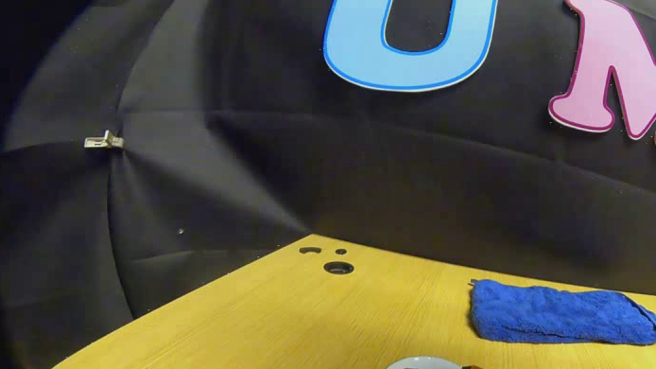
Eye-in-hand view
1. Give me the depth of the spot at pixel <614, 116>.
306 millimeters
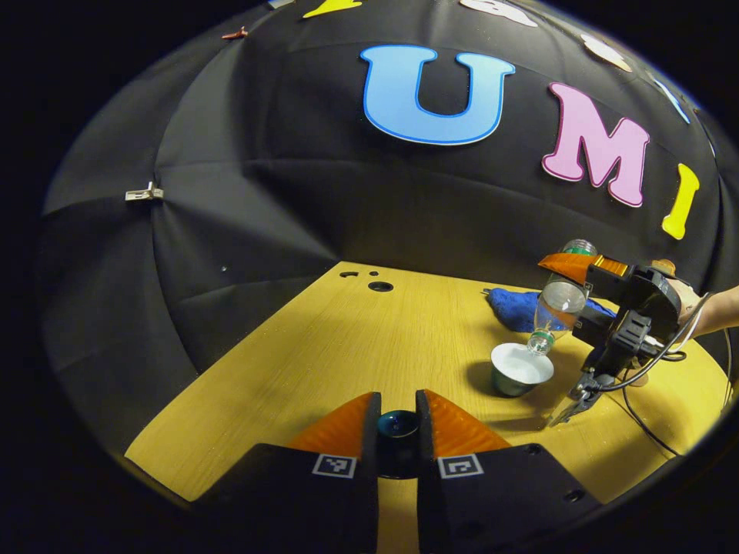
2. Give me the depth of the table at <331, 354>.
306 millimeters
